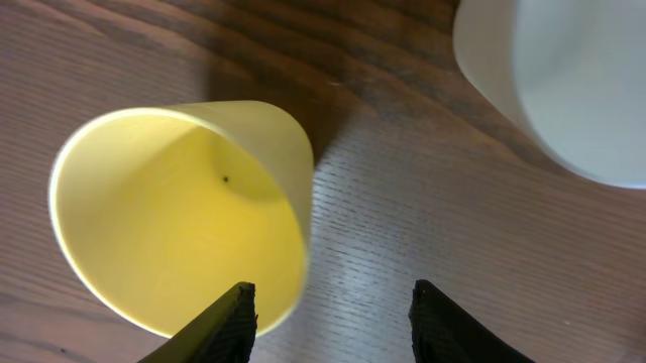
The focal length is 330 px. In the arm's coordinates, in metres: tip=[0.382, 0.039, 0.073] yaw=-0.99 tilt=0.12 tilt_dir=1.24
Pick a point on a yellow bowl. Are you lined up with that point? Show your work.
Yellow bowl: pixel (180, 183)
Going straight down, the gripper lands at: (335, 190)
Gap right in the image ≈ -0.068 m
Gap up in the image ≈ 0.013 m
Image right, in the arm's axes = (cos(yaw), sin(yaw)) = (cos(-0.99), sin(-0.99)) = (0.549, -0.836)
Image up, in the arm's axes = (-sin(yaw), cos(yaw)) = (0.836, 0.549)
Move = gap right × image right + gap up × image up = -0.068 × (0.549, -0.836) + 0.013 × (0.836, 0.549) = (-0.026, 0.064) m
New position = tip + move = (0.382, 0.039) + (-0.026, 0.064) = (0.356, 0.103) m
Length of the move = √((-0.026)² + 0.064²) = 0.069 m
Lined up (within 0.02 m)? 0.069 ≥ 0.02, so no
